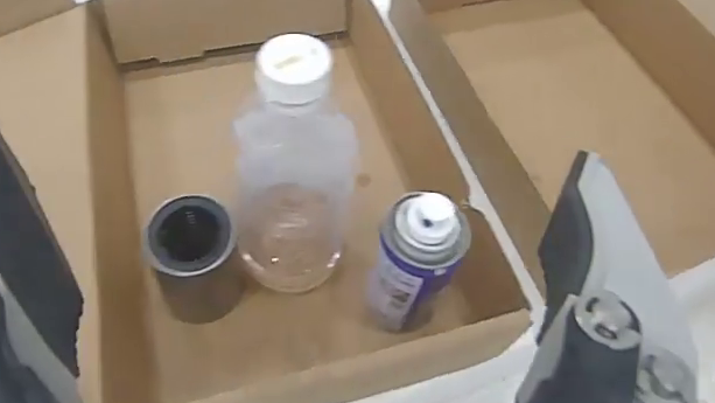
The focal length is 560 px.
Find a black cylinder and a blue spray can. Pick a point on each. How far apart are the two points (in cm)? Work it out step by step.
Black cylinder: pixel (191, 252), depth ≈ 31.8 cm
Blue spray can: pixel (416, 262), depth ≈ 27.1 cm
Gap across the image ≈ 11.7 cm
Depth gap = 31.8 - 27.1 = 4.7 cm
Straight-line distance = sqrt(gap across the image^2 + depth gap^2) = sqrt(11.7^2 + 4.7^2) = 12.6 cm
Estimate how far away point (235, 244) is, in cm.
30.2
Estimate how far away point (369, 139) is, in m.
0.43
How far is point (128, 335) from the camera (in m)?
0.31
